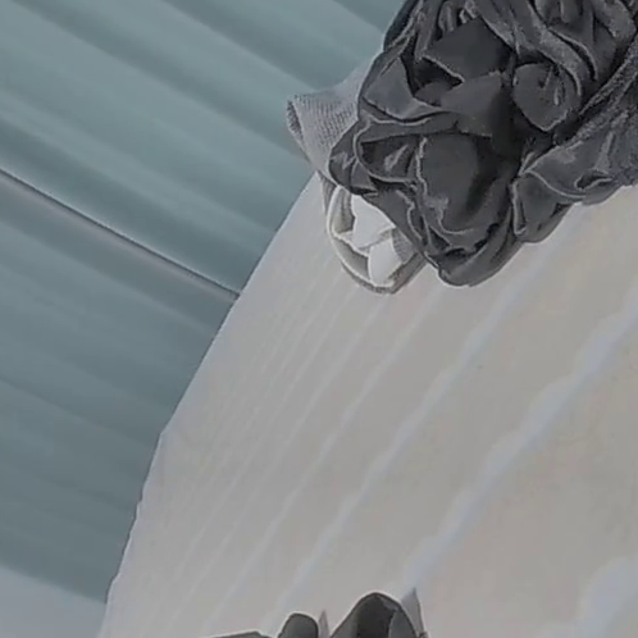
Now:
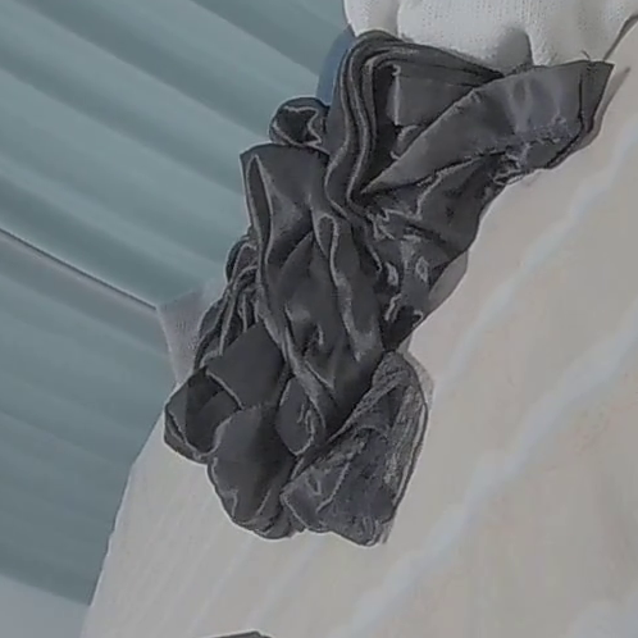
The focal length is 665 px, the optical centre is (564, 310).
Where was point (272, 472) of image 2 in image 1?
[496, 167]
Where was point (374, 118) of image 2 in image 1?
out of view
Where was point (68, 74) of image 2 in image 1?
[108, 23]
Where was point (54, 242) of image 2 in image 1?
[84, 203]
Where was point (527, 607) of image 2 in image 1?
out of view
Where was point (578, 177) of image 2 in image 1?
out of view
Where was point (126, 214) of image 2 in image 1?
[161, 171]
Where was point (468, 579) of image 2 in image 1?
out of view
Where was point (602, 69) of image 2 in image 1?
out of view
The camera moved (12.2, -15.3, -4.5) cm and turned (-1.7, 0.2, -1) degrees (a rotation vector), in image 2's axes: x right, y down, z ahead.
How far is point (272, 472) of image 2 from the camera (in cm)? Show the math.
Match in image 1: (496, 167)
Lens distortion: too large to triangulate
Estimated depth ≈ 32.4 cm
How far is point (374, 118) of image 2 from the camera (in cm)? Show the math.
Match in image 1: out of view, so can't triangulate
Estimated depth ≈ 30.7 cm
